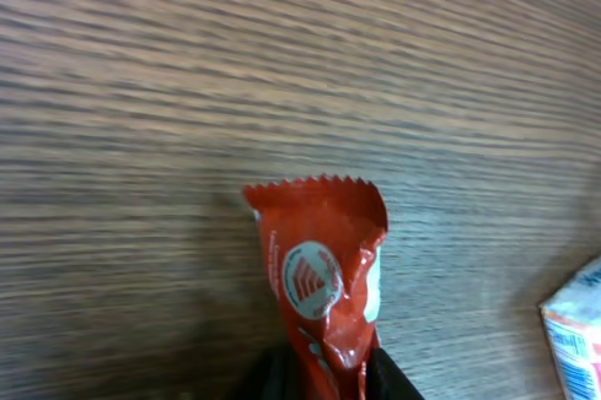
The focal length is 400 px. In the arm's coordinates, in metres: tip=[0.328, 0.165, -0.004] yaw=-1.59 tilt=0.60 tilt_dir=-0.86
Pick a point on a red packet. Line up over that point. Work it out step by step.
Red packet: pixel (320, 214)
Spot straight below the gripper: (322, 366)
Error right in the picture: about -0.008 m
Error up in the picture: about 0.037 m
Picture right, in the arm's axes = (cos(yaw), sin(yaw)) = (cos(-1.59), sin(-1.59)) = (-0.019, -1.000)
Picture up, in the arm's axes = (-sin(yaw), cos(yaw)) = (1.000, -0.019)
Move = error right * picture right + error up * picture up = -0.008 * (-0.019, -1.000) + 0.037 * (1.000, -0.019) = (0.037, 0.007) m
Target = tip + move = (0.328, 0.165) + (0.037, 0.007) = (0.365, 0.172) m
Length of the move = sqrt(0.037^2 + 0.007^2) = 0.038 m
Lined up before the move (within 0.02 m)? 0.038 >= 0.02, so no
